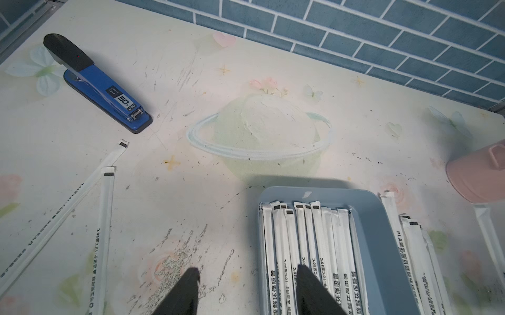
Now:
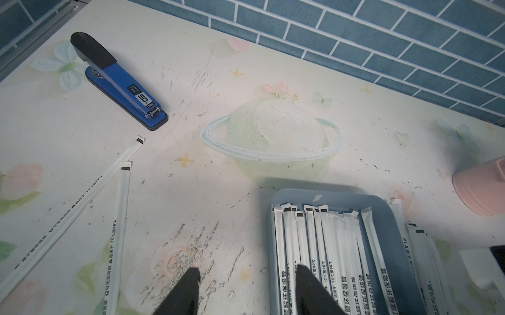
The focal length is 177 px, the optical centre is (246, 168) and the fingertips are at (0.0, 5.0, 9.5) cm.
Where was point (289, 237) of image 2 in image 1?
[279, 236]
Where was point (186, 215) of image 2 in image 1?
[174, 220]
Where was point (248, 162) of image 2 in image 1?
[237, 161]
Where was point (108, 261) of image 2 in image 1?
[92, 271]
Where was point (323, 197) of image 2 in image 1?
[313, 194]
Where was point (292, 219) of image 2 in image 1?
[282, 217]
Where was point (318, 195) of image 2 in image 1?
[308, 192]
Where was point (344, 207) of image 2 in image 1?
[337, 203]
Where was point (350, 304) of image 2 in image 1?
[342, 301]
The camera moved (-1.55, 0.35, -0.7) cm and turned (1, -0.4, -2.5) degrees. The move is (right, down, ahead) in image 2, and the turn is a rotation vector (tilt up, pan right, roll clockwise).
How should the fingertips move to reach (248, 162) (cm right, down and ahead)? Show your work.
Match in image 1: (237, 161)
Lens distortion: small
With the camera's turn undone = (237, 161) rotated by (-1, 0.4, 2.5) degrees = (238, 164)
Disparity in x = 238 - 248 = -10 px
Pixels from centre = 238 - 246 = -8 px
Depth = (focal length * move right - pixels from centre * move ahead) / disparity = (177 * (-1.55) - (-8) * (-0.7)) / (-10) = (-274.35 - 5.6) / (-10) = -279.95 / (-10) = 28.0 cm
Right of the camera ≈ 0.3 cm
Down from the camera ≈ -0.8 cm
From the fingertips = (right, down, depth) - fingertips = (0.3, -0.8, 28.0) - (0.0, 5.0, 9.5) = (0.3, -5.8, 18.5) cm
Would closing now pinch that exact spot? no
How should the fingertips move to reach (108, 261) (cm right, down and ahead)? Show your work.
Match in image 1: (92, 271)
Lens distortion: small
With the camera's turn undone = (92, 271) rotated by (-1, 0.4, 2.5) degrees = (88, 268)
Disparity in x = 88 - 108 = -20 px
Pixels from centre = 88 - 246 = -158 px
Depth = (focal length * move right - pixels from centre * move ahead) / disparity = (177 * (-1.55) - (-158) * (-0.7)) / (-20) = (-274.35 - 110.6) / (-20) = -384.95 / (-20) = 19.2 cm
Right of the camera ≈ -15.0 cm
Down from the camera ≈ 9.4 cm
From the fingertips = (right, down, depth) - fingertips = (-15.0, 9.4, 19.2) - (0.0, 5.0, 9.5) = (-15.0, 4.4, 9.7) cm
Would closing now pinch that exact spot? no
